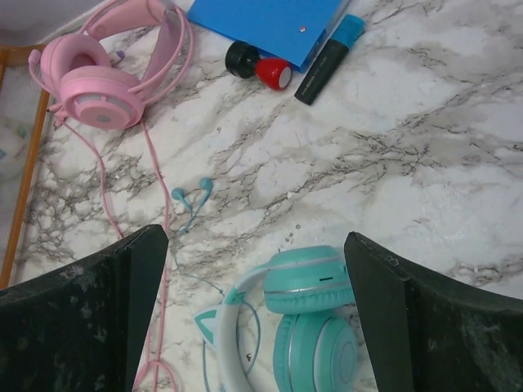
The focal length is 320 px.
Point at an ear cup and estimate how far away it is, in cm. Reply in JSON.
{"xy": [69, 52], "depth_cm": 43.3}
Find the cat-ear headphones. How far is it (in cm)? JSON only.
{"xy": [104, 97], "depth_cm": 40.3}
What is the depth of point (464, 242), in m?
0.288
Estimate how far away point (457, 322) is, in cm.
6.1
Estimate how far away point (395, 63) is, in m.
0.337
